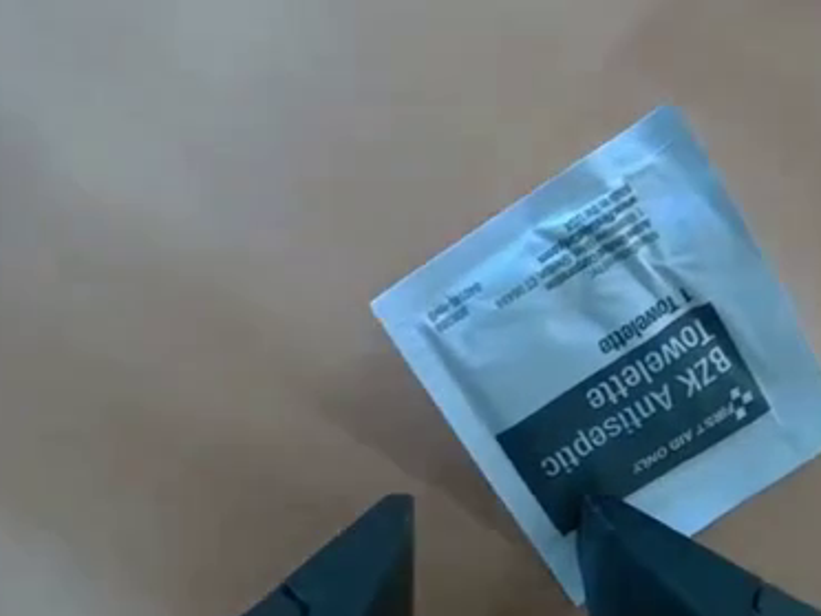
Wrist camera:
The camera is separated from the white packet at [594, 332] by 10 centimeters.
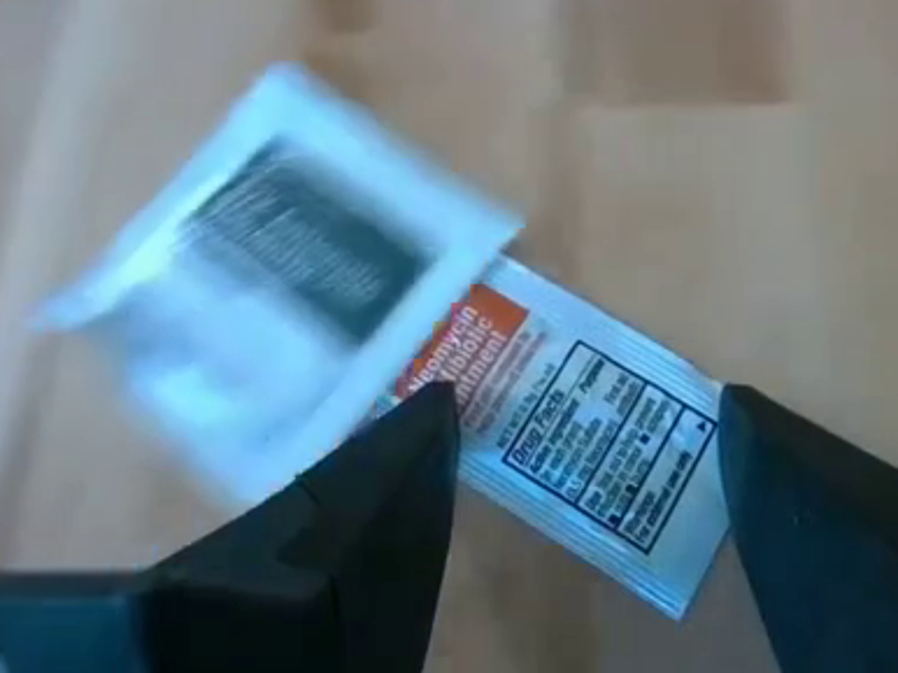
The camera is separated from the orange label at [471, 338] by 11 centimeters.
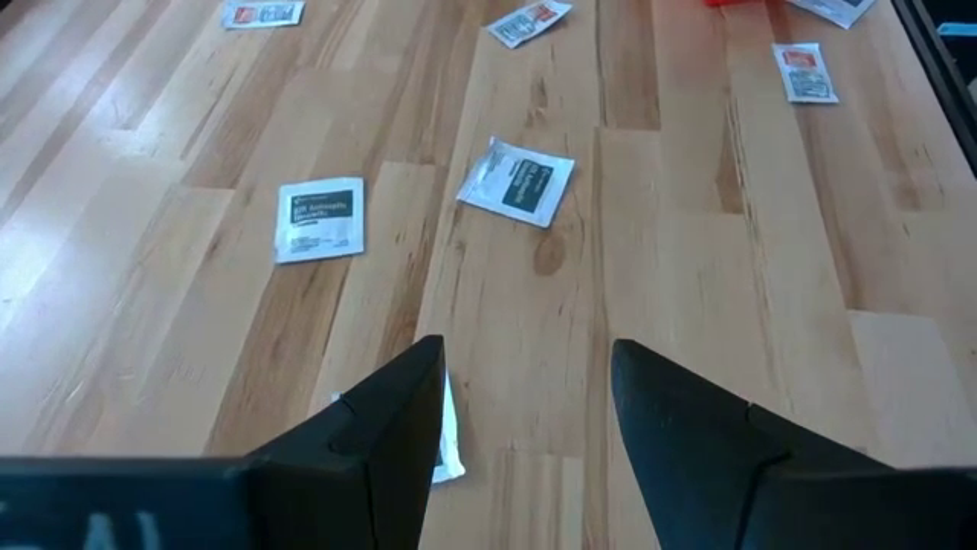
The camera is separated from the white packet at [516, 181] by 30 centimeters.
